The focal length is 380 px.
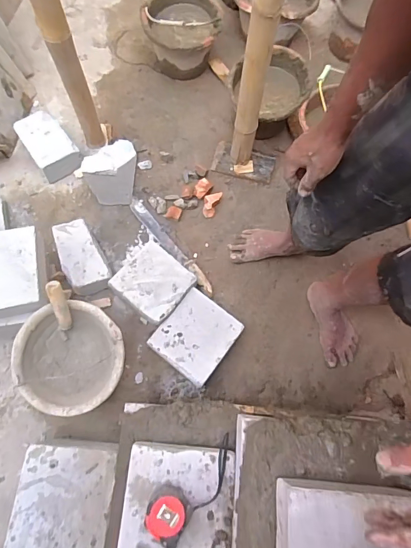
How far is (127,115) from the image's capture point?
54.55 inches

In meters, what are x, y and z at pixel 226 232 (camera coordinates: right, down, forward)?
(0.068, -0.143, 1.263)

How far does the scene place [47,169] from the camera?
48.55 inches

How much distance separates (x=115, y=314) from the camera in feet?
3.747

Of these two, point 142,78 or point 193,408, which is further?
point 142,78

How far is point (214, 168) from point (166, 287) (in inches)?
19.82

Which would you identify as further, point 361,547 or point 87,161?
point 87,161

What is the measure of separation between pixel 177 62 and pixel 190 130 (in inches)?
9.49

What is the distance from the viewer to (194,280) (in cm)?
110.9

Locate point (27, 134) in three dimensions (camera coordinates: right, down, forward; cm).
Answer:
(-58.9, -46.6, 123.1)

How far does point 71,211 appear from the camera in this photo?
1254 millimetres

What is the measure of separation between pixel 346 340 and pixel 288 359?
0.183m

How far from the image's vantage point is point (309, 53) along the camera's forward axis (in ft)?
5.120

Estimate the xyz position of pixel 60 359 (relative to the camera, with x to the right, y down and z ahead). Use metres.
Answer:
(-0.388, 0.222, 1.038)

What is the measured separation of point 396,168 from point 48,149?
1.075 meters

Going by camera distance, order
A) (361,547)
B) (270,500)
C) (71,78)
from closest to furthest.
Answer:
1. (361,547)
2. (270,500)
3. (71,78)

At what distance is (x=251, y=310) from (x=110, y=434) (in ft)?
1.719

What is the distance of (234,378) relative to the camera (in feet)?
3.641

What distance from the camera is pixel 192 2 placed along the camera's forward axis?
139.0 centimetres

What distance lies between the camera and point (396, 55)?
0.428 metres

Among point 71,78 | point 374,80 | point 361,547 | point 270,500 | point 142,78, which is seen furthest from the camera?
point 142,78

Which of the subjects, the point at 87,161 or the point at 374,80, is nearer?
the point at 374,80

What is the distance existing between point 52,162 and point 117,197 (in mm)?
243
